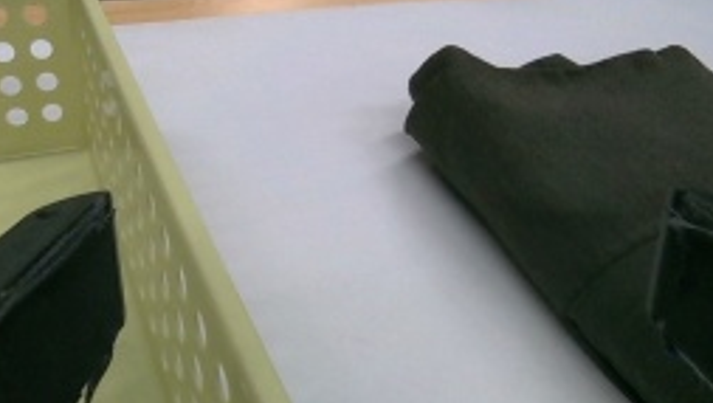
In this picture, how far from the camera is the spot at pixel x=302, y=277? -> approximately 25 cm
What's the straight distance from the spot at pixel x=274, y=142 over to the spot at pixel x=658, y=153? -> approximately 18 cm
Please determine whether the spot at pixel x=156, y=356 is closer to the camera than the spot at pixel x=539, y=235. Write 1 for yes and 0 for no. -> 1
